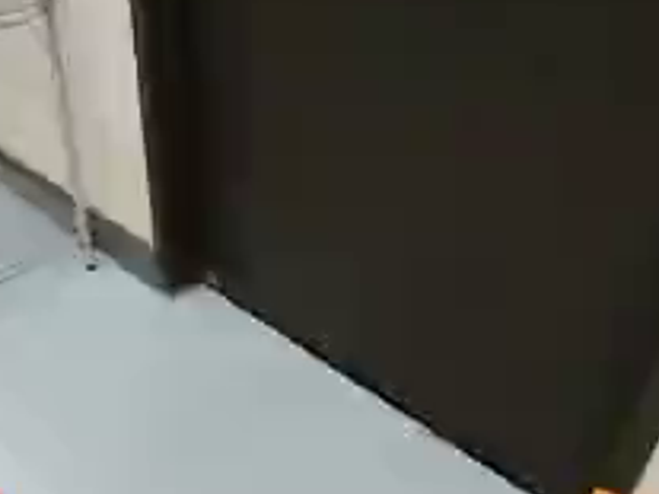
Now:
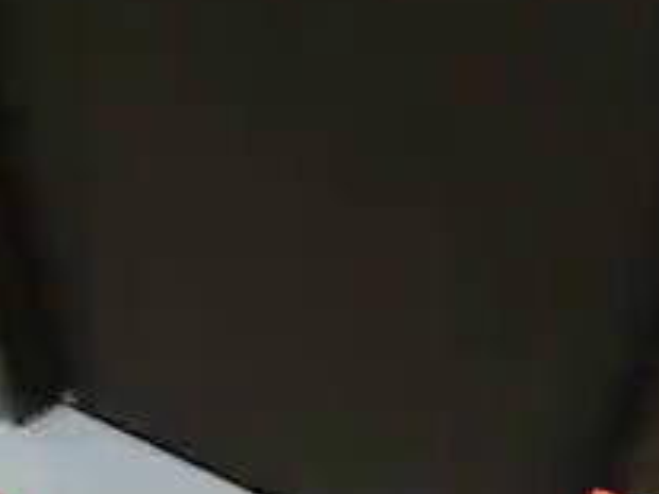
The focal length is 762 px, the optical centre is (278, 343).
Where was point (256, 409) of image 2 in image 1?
[361, 298]
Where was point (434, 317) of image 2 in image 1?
[517, 217]
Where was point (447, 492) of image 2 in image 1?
[512, 388]
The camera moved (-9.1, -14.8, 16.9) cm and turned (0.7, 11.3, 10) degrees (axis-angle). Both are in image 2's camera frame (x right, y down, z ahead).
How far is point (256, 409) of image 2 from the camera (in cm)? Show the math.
Same point in image 1: (361, 298)
Lens distortion: small
Without the rotation = (361, 298) rotated by (-0.7, -11.3, -10) degrees = (203, 307)
Disparity in y = 307 − 409 = -102 px
Pixels from centre = 307 − 343 = -36 px
Depth = (focal length × move down − pixels from centre × move ahead) ÷ disparity = (762 × (-14.8) − (-36) × 16.9) ÷ (-102) = (-11277.6 − (-608.4)) ÷ (-102) = -10669.2 ÷ (-102) = 104.6 cm
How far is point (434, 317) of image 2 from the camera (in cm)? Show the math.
Same point in image 1: (517, 217)
Lens distortion: small
Without the rotation = (517, 217) rotated by (-0.7, -11.3, -10) degrees = (337, 206)
Disparity in y = 206 − 317 = -111 px
Pixels from centre = 206 − 343 = -137 px
Depth = (focal length × move down − pixels from centre × move ahead) ÷ disparity = (762 × (-14.8) − (-137) × 16.9) ÷ (-111) = (-11277.6 − (-2315.3)) ÷ (-111) = -8962.3 ÷ (-111) = 80.7 cm
